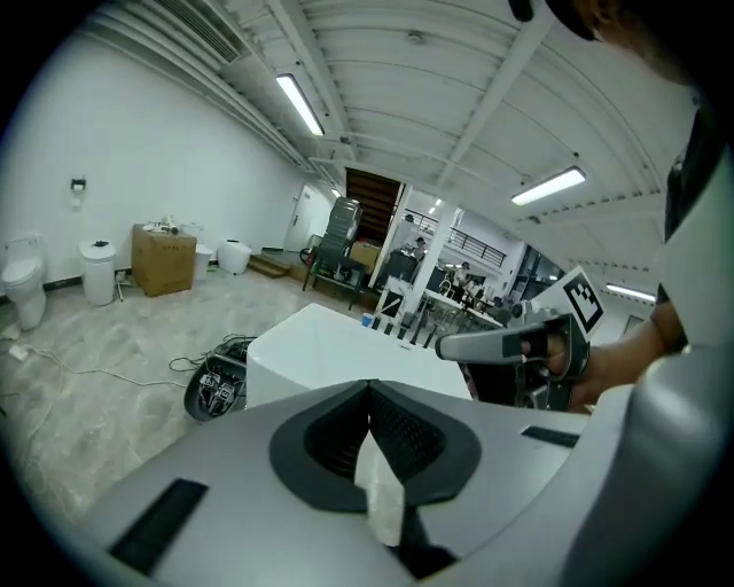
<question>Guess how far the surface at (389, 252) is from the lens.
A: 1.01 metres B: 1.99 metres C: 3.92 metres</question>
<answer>C</answer>
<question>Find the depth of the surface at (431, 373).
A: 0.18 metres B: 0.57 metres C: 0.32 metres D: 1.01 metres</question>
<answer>D</answer>
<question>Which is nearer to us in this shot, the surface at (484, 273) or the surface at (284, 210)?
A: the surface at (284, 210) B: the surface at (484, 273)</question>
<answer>A</answer>
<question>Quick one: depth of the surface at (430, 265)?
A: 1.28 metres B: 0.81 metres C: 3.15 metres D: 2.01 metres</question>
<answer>C</answer>
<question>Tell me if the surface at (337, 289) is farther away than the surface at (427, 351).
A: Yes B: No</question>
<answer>A</answer>
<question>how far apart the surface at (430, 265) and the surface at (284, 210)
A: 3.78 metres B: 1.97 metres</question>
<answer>A</answer>
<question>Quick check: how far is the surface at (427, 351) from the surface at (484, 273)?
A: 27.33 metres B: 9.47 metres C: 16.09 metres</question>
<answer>B</answer>
